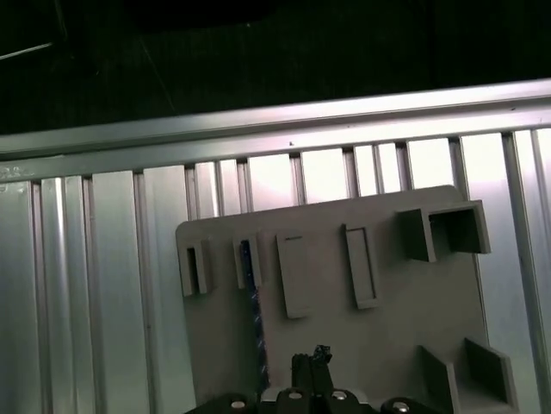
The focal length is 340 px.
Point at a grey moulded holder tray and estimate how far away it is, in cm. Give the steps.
Pixel: (370, 278)
Opposite edges: (189, 338), (480, 299)
Apparent size = sqrt((480 - 189)^2 + (338 - 299)^2) = 294 px
Real size: about 21.1 cm
Depth = focal length * real size / apparent size = 340 * 21.1 / 294 = 24.4 cm
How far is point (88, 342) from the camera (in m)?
0.25
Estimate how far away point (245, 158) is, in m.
0.26
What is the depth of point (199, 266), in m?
0.23
